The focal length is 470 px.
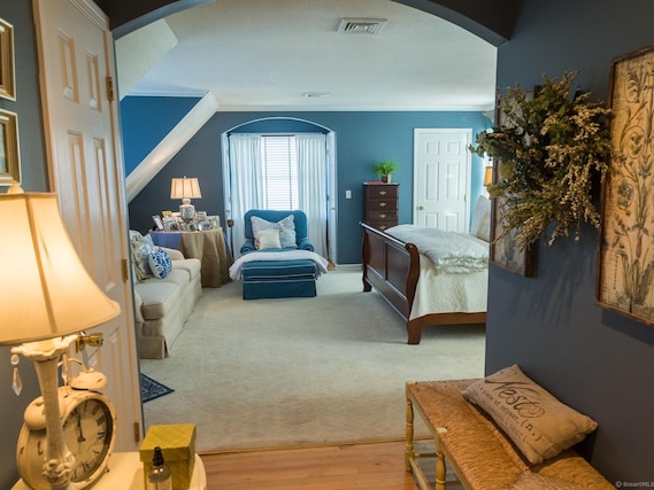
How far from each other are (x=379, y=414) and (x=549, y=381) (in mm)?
1218

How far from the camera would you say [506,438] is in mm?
1769

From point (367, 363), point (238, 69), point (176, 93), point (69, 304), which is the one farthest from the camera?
point (176, 93)

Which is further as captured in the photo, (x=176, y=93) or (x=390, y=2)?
(x=176, y=93)

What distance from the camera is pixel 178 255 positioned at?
5.48 metres

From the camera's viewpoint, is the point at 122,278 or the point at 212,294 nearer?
the point at 122,278

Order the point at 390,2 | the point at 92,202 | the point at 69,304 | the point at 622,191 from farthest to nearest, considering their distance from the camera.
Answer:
1. the point at 390,2
2. the point at 92,202
3. the point at 622,191
4. the point at 69,304

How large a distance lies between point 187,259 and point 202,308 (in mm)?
638

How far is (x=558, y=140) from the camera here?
1551 mm

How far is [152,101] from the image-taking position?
5.33 m

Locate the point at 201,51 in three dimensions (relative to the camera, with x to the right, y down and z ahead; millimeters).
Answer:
(-980, -1520, 3684)

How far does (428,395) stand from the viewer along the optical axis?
2142mm

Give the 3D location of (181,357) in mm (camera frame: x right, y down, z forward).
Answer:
(-1193, 920, 3847)

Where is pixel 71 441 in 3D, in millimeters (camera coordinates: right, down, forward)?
(-636, 490, 1174)

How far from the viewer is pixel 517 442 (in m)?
1.66

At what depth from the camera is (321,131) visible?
7378 mm

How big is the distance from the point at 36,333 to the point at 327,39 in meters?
3.10

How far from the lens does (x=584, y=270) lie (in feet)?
5.46

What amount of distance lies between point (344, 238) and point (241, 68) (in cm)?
343

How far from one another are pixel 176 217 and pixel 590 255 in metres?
5.48

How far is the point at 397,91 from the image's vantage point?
225 inches

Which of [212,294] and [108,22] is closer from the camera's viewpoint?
[108,22]

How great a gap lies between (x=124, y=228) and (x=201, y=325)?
2589mm
